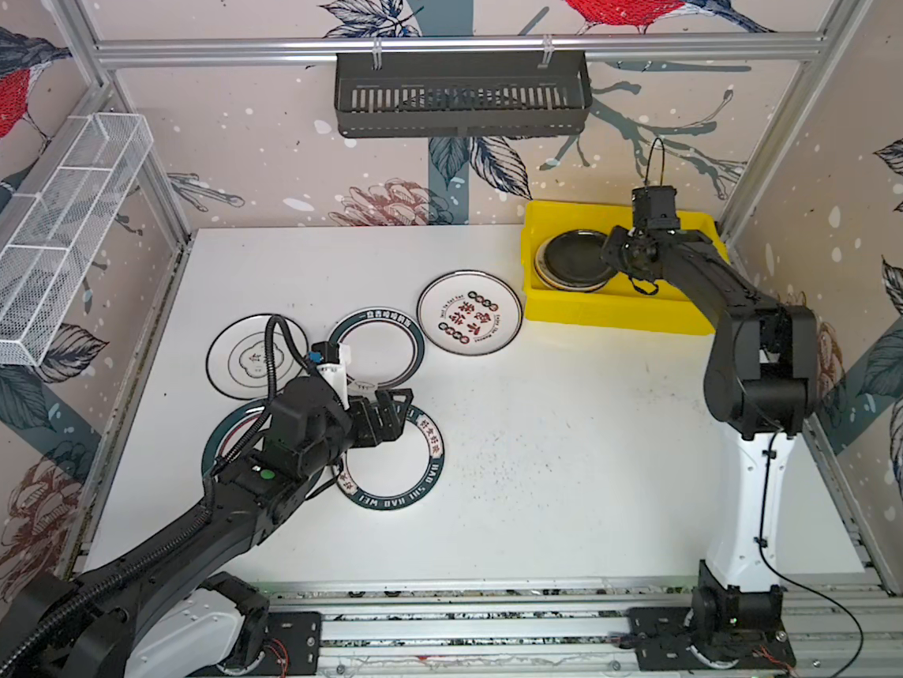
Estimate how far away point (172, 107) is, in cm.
107.1
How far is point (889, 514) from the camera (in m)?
0.845
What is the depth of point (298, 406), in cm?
63.8
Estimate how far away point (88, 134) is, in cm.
91.0
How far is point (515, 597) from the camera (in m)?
0.805
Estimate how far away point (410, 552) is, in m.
0.831
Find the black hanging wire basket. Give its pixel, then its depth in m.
(466, 93), 1.093 m
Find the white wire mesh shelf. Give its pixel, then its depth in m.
(12, 309), 0.720 m
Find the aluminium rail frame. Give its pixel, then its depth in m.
(491, 634), 0.758 m
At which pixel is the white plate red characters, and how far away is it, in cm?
(466, 312), 110.4 cm
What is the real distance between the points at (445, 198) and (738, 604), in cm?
86.7
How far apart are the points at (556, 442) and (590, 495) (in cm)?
9.4
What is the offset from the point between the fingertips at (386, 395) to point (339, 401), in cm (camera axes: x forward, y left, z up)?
-7.2, 5.9, 0.6
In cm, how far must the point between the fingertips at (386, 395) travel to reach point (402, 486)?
14.9
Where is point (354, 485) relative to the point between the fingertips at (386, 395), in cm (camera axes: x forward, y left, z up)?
2.7, 5.0, -14.3
